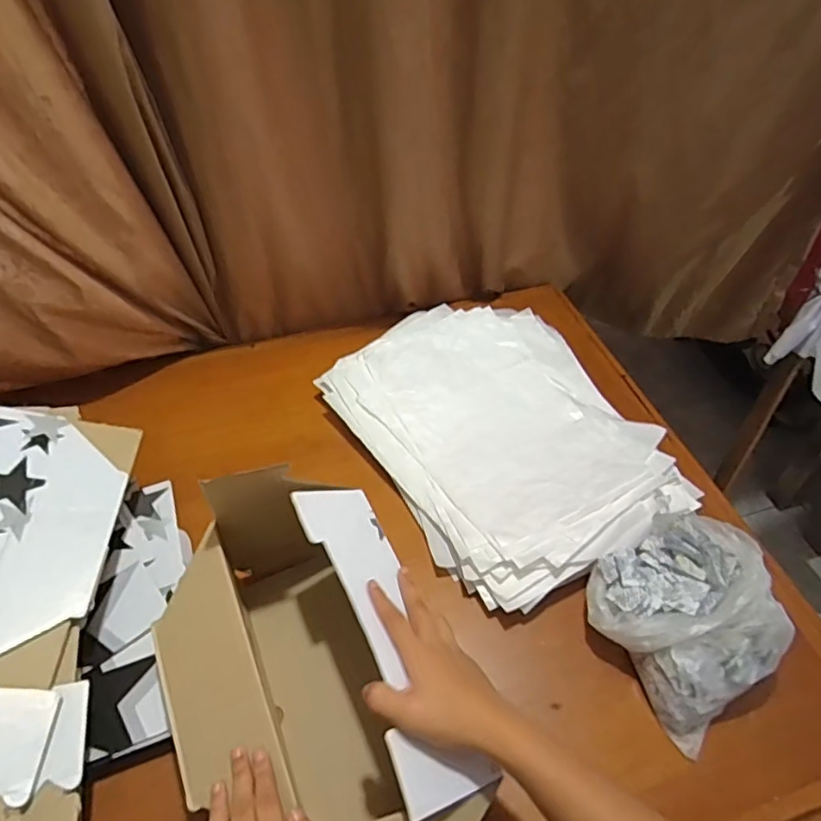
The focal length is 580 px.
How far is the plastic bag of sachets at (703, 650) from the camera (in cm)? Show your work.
Edge pixels: (654, 520), (765, 679)
True span ≈ 19.3 cm
Span in the image = √((765 - 654)² + (679 - 520)²) = 194 px
Depth = focal length × true span / span in the image = 580 × 19.3 / 194 = 57.7 cm
